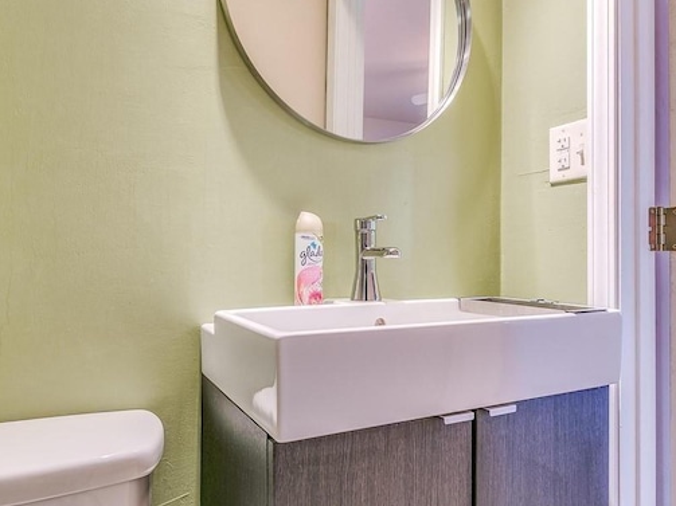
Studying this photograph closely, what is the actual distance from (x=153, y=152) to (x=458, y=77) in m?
0.71

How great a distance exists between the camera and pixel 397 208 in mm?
1079

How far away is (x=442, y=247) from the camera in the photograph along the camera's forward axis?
112 centimetres

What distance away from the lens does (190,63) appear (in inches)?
35.1

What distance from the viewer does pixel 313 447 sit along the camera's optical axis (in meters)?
0.60

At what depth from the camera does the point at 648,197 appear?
0.95 meters

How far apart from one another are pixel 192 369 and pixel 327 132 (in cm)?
53

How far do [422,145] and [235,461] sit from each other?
765 millimetres

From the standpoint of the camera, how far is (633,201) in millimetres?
927

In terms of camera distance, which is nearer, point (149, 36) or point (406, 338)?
point (406, 338)

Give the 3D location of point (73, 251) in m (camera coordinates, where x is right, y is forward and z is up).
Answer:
(-0.43, 0.81, 0.00)

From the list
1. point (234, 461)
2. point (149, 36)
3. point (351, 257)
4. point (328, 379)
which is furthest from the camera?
point (351, 257)

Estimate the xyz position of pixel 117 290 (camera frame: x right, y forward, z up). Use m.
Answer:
(-0.37, 0.84, -0.06)

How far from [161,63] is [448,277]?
2.42ft

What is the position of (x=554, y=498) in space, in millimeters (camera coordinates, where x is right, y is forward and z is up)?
(351, 765, -398)

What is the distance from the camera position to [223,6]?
35.9 inches

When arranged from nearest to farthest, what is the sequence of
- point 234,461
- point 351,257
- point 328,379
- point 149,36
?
point 328,379 → point 234,461 → point 149,36 → point 351,257

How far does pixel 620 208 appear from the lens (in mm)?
915

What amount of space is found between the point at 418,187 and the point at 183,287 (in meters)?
0.56

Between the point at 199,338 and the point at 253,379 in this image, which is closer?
the point at 253,379

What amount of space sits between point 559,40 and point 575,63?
8 cm

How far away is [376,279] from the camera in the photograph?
1.01 metres

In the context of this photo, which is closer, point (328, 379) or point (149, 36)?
point (328, 379)
